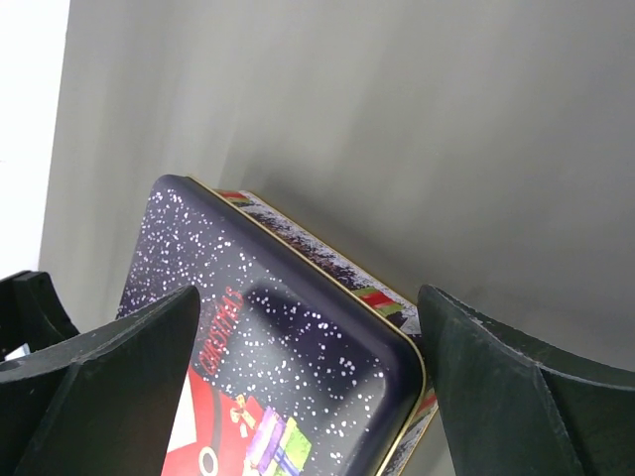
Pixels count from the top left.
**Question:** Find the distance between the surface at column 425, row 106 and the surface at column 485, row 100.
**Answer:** 2.5 centimetres

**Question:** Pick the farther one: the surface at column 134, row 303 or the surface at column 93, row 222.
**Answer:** The surface at column 93, row 222

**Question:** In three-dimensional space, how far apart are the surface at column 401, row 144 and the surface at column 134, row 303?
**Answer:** 15.9 centimetres

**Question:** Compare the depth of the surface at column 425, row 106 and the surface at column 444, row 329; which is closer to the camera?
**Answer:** The surface at column 444, row 329

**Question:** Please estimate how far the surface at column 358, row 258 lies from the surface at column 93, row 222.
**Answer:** 36.6 centimetres

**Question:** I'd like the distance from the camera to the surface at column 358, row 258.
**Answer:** 18.9 centimetres

